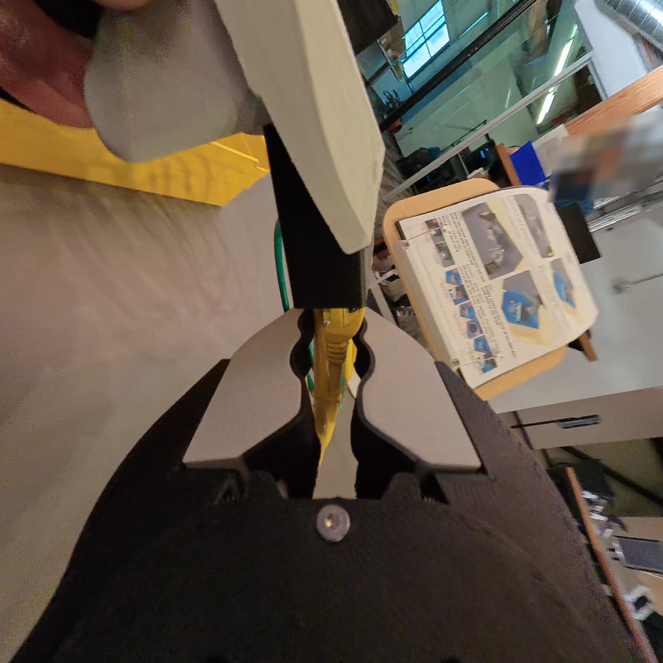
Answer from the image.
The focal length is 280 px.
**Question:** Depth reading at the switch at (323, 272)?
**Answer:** 8.4 cm

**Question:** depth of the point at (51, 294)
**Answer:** 21.5 cm

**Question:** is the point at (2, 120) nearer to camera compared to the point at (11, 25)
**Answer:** no

